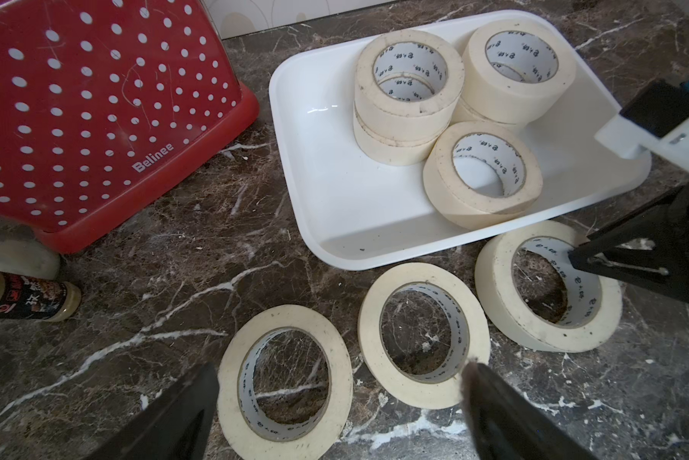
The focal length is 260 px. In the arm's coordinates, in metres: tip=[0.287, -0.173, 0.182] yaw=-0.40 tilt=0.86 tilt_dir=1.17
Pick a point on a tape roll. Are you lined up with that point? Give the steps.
Tape roll: at (432, 390)
Going straight down, the gripper lands at: (339, 357)
Offset right in the picture ≈ 0.077 m
Offset up in the picture ≈ -0.024 m
Picture right, in the arm's axes = (cos(yaw), sin(yaw)) = (cos(-0.40), sin(-0.40)) = (0.921, -0.389)
Picture up, in the arm's axes = (-sin(yaw), cos(yaw)) = (0.389, 0.921)
Move = offset right × picture right + offset up × picture up = 0.077 × (0.921, -0.389) + (-0.024) × (0.389, 0.921) = (0.062, -0.052) m
Target = tip + move = (0.287, -0.173) + (0.062, -0.052) = (0.349, -0.225) m
Distance to move = √(0.062² + (-0.052)²) = 0.081 m
Lined up (within 0.02 m)? 0.081 ≥ 0.02, so no
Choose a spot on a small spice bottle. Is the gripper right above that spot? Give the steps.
Small spice bottle: at (34, 294)
Going straight down, the gripper lands at: (339, 357)
Offset right in the picture ≈ -0.280 m
Offset up in the picture ≈ 0.049 m
Picture right, in the arm's axes = (cos(yaw), sin(yaw)) = (cos(-0.40), sin(-0.40)) = (0.921, -0.389)
Picture up, in the arm's axes = (-sin(yaw), cos(yaw)) = (0.389, 0.921)
Move = offset right × picture right + offset up × picture up = -0.280 × (0.921, -0.389) + 0.049 × (0.389, 0.921) = (-0.239, 0.154) m
Target = tip + move = (0.287, -0.173) + (-0.239, 0.154) = (0.048, -0.019) m
Distance to move = √((-0.239)² + 0.154²) = 0.284 m
Lined up (within 0.02 m)? 0.284 ≥ 0.02, so no
